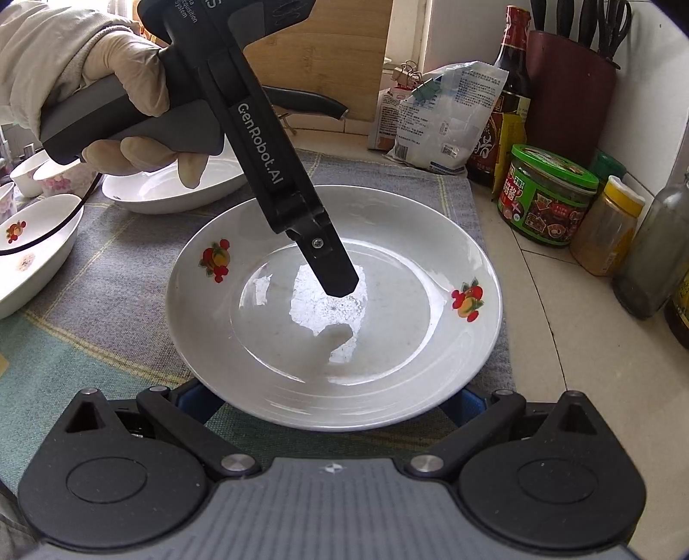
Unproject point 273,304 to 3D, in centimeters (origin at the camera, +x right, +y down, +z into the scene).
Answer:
(-3.3, 0.5, 17.4)

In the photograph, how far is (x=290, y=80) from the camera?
341mm

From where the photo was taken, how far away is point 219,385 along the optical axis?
0.357 ft

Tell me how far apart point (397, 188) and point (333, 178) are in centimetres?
7.0

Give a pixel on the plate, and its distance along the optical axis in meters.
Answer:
(334, 310), 0.173 meters

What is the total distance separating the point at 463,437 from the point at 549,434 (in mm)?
22

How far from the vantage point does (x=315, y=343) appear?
0.522ft

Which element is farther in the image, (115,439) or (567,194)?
(567,194)

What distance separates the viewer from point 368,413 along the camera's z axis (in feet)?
0.371

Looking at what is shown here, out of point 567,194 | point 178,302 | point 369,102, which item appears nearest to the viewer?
point 178,302

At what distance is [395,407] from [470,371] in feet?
0.103

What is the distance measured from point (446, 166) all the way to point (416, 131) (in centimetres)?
5.7

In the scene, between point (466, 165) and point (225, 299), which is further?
point (466, 165)

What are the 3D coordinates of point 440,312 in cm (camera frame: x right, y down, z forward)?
(5.7, 0.9, 16.6)

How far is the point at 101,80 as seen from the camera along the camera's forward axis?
0.114 m

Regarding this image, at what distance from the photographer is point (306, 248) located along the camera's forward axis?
138 millimetres

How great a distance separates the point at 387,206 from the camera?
20.7cm

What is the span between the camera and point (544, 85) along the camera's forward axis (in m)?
0.259

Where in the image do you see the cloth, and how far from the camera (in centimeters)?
(129, 276), 20.7 centimeters
